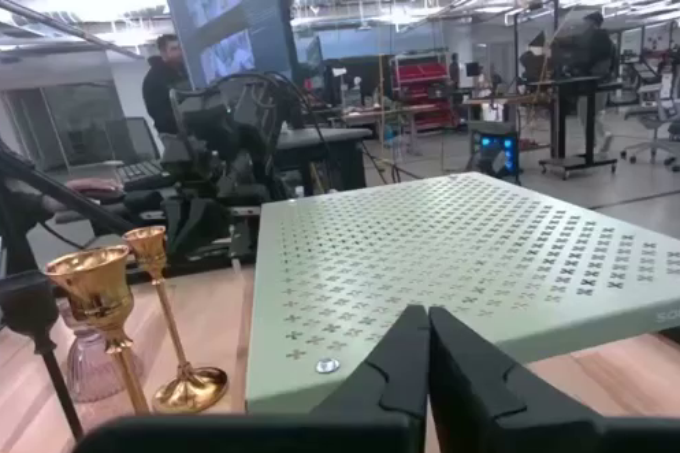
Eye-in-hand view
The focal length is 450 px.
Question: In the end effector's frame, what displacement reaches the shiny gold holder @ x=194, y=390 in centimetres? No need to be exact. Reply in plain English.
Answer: 19 centimeters left, 21 centimeters down and 24 centimeters forward, gripper frame.

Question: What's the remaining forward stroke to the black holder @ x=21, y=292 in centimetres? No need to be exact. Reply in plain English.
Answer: It's 12 centimeters.

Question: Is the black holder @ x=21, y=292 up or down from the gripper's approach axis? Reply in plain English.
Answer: To aim directly at the black holder @ x=21, y=292, the end effector must shift, in its own frame, down.

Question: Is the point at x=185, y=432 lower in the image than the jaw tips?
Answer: Yes.

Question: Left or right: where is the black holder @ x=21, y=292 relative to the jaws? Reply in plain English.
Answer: Looks like left.

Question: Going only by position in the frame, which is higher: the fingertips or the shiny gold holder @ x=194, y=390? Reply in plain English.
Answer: In the frame, the fingertips appear higher than the shiny gold holder @ x=194, y=390.

